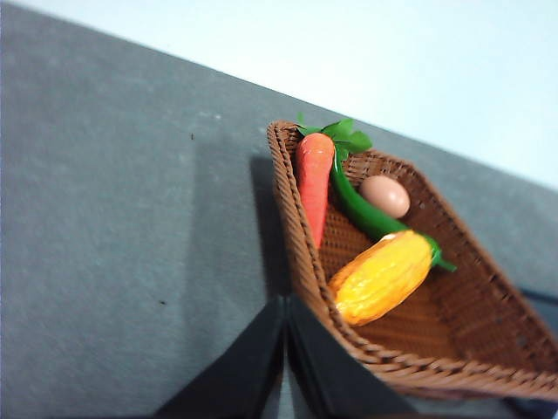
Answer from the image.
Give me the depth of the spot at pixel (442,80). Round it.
77 cm
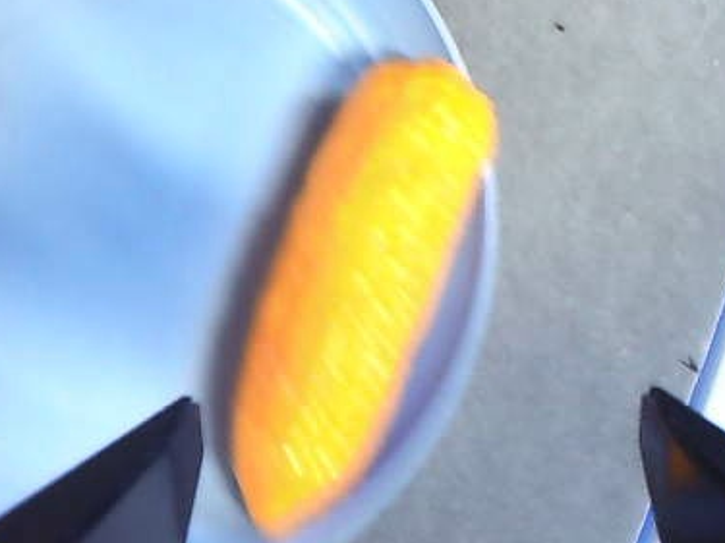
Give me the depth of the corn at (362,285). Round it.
25 cm
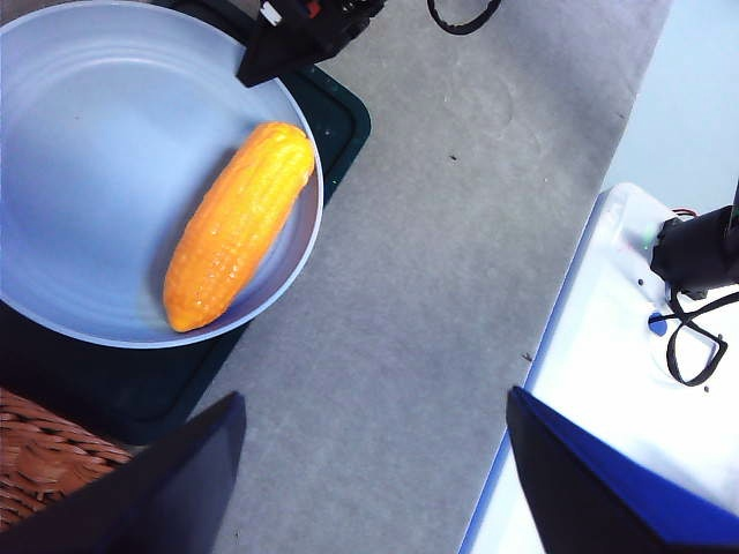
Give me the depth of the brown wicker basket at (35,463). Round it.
24 cm
